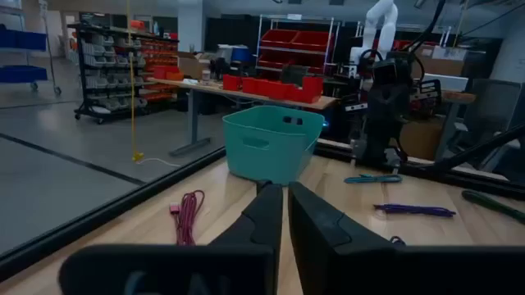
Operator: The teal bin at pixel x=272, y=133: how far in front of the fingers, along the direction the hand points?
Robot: Roughly 38.4 centimetres.
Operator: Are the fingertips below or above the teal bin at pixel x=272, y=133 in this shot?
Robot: Below.
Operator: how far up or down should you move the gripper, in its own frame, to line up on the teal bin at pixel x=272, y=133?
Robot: 8.7 centimetres down.
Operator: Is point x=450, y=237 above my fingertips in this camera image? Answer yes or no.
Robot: No.
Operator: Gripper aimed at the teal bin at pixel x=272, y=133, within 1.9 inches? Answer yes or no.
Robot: No
